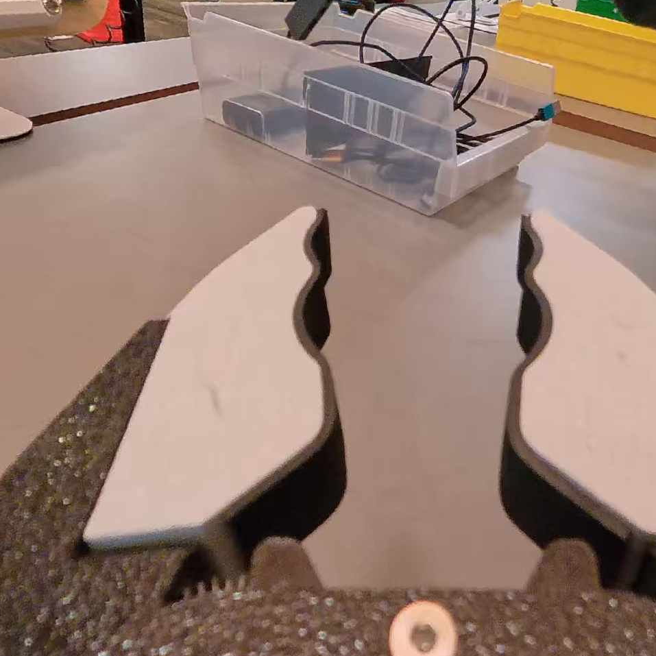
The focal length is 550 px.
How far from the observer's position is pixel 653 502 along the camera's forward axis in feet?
0.201

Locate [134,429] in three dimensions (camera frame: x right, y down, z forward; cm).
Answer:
(-2.4, 1.2, 8.1)

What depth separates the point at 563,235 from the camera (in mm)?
105

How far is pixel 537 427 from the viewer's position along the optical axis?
2.81 inches

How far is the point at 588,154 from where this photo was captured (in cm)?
59.6

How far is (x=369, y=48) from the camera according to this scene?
0.595 metres

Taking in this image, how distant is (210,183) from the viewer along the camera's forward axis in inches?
17.30

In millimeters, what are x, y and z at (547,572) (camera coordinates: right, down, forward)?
(24, 25, 58)

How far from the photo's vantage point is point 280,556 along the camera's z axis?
64 mm

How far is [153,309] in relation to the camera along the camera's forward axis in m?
0.318

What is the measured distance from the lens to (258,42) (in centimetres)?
44.6

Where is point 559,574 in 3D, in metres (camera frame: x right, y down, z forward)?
(0.025, 0.025, 0.057)
